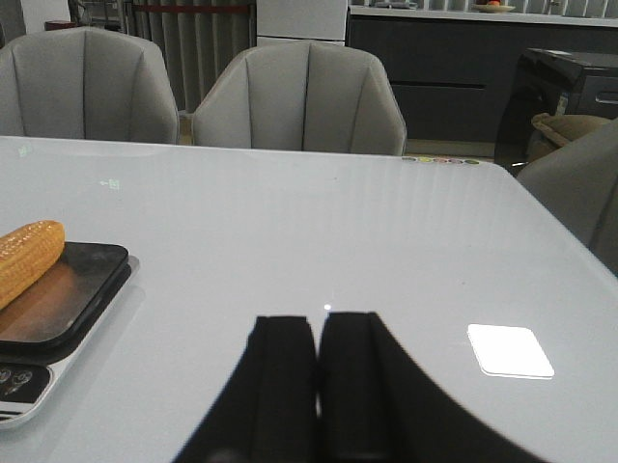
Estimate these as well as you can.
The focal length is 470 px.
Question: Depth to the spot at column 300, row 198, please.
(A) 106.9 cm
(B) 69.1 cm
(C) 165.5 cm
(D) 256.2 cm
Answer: B

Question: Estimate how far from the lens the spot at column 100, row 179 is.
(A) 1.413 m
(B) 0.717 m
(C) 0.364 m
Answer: B

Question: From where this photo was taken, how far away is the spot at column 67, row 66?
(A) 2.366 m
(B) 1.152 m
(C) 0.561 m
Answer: B

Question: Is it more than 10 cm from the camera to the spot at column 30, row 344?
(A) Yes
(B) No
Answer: A

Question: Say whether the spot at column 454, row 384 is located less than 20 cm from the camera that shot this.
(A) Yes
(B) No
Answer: B

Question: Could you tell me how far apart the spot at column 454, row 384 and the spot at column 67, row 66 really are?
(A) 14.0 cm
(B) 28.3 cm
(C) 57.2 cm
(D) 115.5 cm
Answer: D

